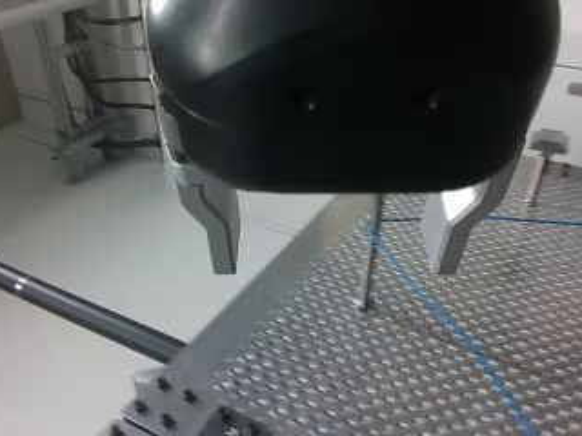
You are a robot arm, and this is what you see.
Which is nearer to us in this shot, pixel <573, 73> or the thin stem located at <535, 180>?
the thin stem located at <535, 180>
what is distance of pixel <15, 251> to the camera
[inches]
71.6 in
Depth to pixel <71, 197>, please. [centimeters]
210.7 cm
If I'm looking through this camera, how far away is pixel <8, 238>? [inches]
74.0 in
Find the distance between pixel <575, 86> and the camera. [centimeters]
123.5 cm
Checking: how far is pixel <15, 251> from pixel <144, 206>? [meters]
0.453 m
